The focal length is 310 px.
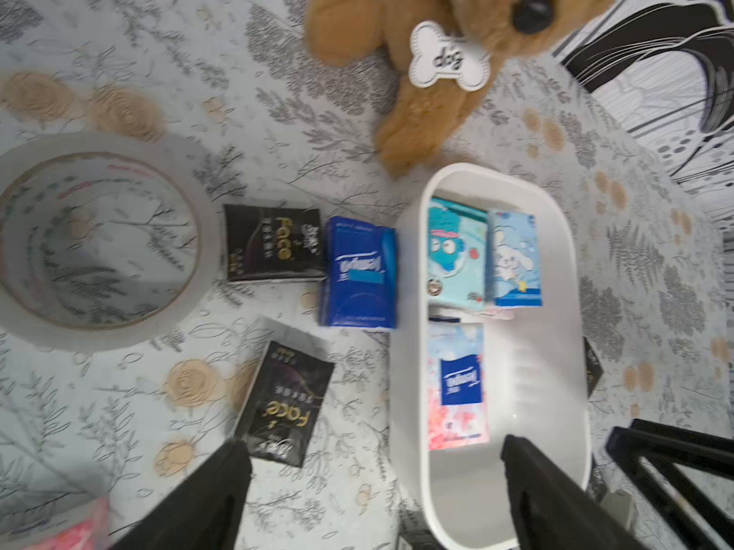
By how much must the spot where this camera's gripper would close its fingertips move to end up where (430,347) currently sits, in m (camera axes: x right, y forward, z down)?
(0.040, 0.108, -0.006)

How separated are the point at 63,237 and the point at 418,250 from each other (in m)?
0.21

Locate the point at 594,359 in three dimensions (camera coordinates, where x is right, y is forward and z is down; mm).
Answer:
(265, 358, 92)

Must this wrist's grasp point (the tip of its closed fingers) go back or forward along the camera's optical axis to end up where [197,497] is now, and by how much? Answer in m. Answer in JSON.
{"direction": "back", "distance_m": 0.019}

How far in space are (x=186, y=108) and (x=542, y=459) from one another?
0.864 ft

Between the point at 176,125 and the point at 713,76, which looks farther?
the point at 713,76

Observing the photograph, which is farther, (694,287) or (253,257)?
(694,287)

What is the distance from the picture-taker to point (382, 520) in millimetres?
233

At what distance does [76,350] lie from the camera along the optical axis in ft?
0.46

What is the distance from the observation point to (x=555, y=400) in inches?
10.61

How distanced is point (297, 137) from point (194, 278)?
0.452 ft

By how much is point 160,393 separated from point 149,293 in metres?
0.06

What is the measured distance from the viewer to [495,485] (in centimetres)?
26.0

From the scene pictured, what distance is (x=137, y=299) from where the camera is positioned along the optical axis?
187 mm

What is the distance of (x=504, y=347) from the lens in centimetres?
30.7

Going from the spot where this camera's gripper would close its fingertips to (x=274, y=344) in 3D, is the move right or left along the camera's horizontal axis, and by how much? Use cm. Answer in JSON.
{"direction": "left", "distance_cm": 6.0}

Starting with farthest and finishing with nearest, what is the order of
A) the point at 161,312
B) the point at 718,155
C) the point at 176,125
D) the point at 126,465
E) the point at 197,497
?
the point at 718,155 > the point at 176,125 > the point at 126,465 > the point at 161,312 > the point at 197,497

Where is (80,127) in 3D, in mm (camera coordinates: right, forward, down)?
(-170, 187, -82)

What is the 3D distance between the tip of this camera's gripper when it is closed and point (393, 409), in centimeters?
14.7

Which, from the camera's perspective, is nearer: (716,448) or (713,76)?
(716,448)

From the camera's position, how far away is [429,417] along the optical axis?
0.20m

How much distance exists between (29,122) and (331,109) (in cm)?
18.9

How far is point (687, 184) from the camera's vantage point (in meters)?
0.56

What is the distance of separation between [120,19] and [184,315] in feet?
0.64

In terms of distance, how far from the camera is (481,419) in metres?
0.21

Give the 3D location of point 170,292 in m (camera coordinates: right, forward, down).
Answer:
(-0.123, 0.195, 0.010)

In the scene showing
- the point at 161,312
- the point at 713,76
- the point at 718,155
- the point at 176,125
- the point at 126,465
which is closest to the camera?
the point at 161,312
